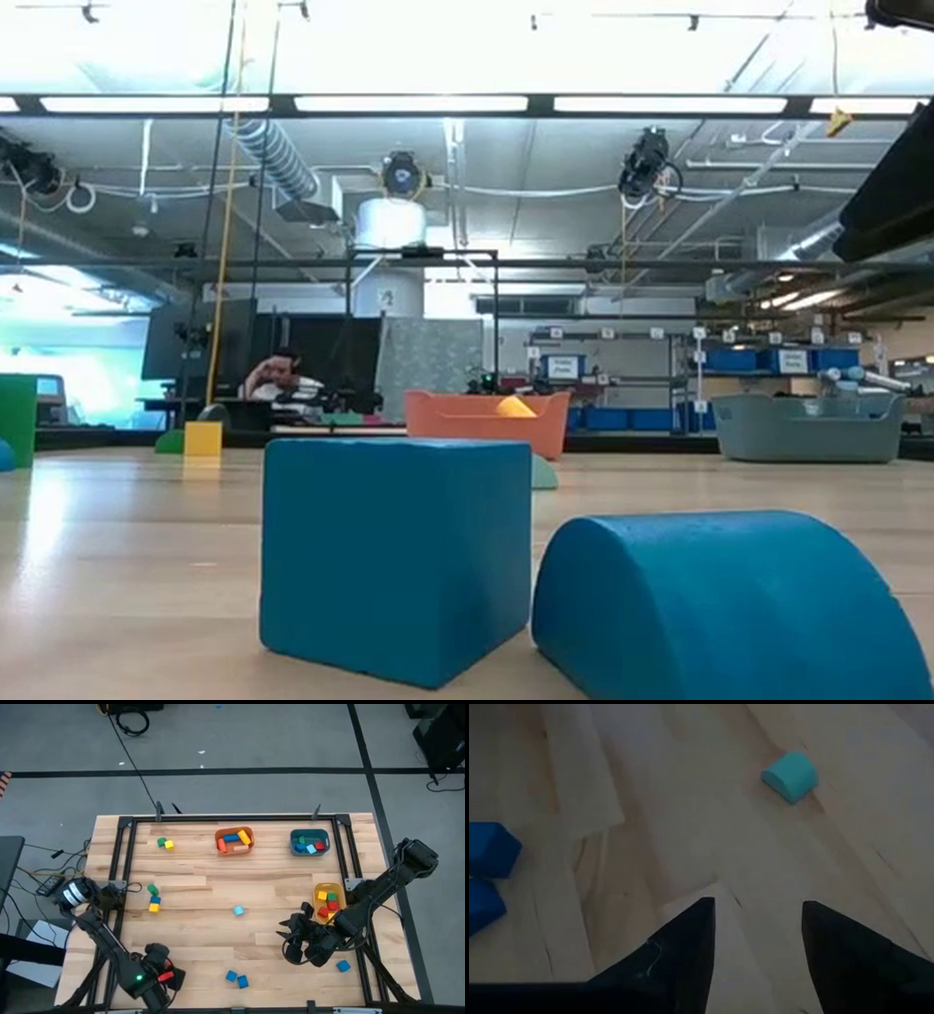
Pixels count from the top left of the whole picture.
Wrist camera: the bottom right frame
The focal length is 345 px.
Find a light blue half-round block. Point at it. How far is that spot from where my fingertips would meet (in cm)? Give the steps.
Where the fingertips would meet: pixel (764, 912), depth ≈ 10.9 cm
Light blue half-round block: pixel (790, 775), depth ≈ 25.6 cm
Ahead = object depth - fingertip depth = 25.6 - 10.9 = 14.7 cm
Right of the fingertips ≈ 3.4 cm
Down from the fingertips ≈ -7.7 cm
Distance = sqrt(ahead^2 + right^2 + down^2) = sqrt(14.7^2 + 3.4^2 + (-7.7)^2) = 16.9 cm
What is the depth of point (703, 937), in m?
0.082
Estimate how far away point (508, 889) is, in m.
0.245
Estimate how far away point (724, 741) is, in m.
0.303
